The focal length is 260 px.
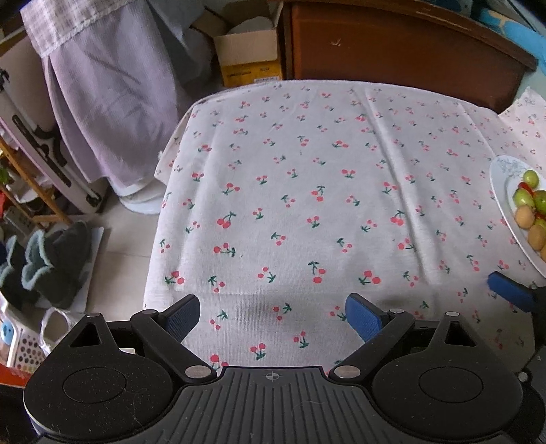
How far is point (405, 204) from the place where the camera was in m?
0.225

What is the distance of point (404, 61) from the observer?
0.979 ft

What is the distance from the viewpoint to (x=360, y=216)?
22.1cm

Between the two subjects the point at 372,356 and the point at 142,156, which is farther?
the point at 142,156

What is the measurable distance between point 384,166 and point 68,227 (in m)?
0.861

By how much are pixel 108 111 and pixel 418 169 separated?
54.6cm

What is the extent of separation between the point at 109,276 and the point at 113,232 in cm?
14.5

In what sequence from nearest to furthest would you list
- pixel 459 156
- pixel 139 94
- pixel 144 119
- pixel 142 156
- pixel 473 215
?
pixel 473 215 → pixel 459 156 → pixel 139 94 → pixel 144 119 → pixel 142 156

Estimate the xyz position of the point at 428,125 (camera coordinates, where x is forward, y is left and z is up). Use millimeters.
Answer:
(287, -218, 155)

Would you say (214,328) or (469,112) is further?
(469,112)

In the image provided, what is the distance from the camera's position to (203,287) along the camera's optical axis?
0.632 ft

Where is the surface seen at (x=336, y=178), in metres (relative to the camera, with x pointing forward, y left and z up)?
(0.246, -0.063, 0.058)

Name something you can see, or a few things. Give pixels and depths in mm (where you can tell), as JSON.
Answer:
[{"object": "plate", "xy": [502, 184]}, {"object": "cloth", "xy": [307, 191], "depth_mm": 238}]

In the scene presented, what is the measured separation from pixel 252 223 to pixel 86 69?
1.492 feet

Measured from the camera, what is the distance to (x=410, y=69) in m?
0.308

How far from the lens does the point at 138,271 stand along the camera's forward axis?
0.583m

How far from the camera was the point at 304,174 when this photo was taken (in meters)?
0.250

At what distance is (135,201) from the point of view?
0.635 metres
